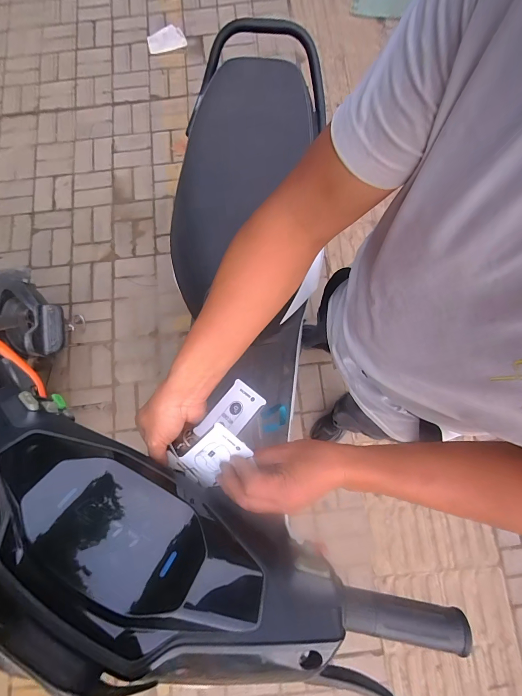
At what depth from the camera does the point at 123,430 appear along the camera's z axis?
130.6cm

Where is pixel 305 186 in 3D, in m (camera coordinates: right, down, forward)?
(0.042, -0.154, 0.306)

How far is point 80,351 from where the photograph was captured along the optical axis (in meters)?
1.431

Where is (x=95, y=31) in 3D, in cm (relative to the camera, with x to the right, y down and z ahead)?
(-85.5, -163.8, 166.2)

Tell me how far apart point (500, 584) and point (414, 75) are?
1.666 metres

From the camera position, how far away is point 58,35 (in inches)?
64.50

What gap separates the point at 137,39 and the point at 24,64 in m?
0.587

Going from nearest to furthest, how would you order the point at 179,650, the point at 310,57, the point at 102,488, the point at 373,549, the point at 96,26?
the point at 179,650, the point at 102,488, the point at 310,57, the point at 373,549, the point at 96,26

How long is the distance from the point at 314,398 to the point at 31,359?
1.076 m

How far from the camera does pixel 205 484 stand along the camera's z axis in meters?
0.385

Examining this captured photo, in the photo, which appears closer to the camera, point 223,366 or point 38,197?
point 223,366

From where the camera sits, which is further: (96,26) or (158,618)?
(96,26)

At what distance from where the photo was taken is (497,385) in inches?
10.00

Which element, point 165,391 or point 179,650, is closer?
point 179,650

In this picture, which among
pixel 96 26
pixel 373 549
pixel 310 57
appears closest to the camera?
pixel 310 57

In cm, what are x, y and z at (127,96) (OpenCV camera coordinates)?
(-68.1, -128.1, 164.0)

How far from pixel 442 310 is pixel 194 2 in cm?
236.1

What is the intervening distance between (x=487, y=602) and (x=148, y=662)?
4.971ft

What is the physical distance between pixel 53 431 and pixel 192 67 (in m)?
1.999

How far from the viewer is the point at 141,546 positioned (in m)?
0.295

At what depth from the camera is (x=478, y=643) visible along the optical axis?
118.0 cm

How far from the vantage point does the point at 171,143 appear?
62.90 inches

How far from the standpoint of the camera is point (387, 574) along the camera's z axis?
1.218 metres
